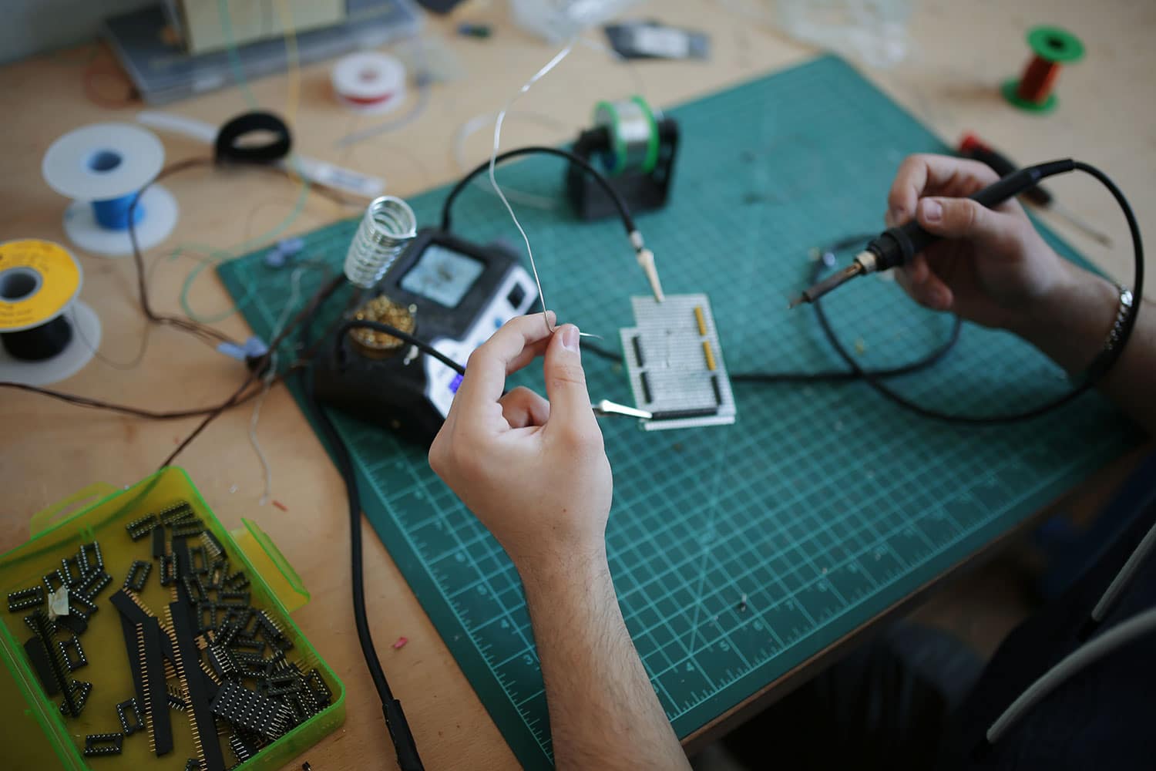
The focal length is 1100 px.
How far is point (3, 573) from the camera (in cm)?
52.7
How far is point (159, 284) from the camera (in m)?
0.656
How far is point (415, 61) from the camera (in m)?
0.805
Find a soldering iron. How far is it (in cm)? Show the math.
Location: (920, 240)
Opposite edges: (788, 307), (1070, 159)
Apparent size = √((1070 - 788)² + (307 - 159)²) = 318 px
Real size ≈ 17.9 cm
Depth = focal length × real size / apparent size = 1100 × 17.9 / 318 = 61.9 cm
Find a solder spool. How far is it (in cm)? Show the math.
Location: (110, 187)
Opposite edges: (78, 129), (146, 249)
Apparent size = √((146 - 78)² + (249 - 129)²) = 138 px
Real size ≈ 8.1 cm
Depth = focal length × real size / apparent size = 1100 × 8.1 / 138 = 64.6 cm
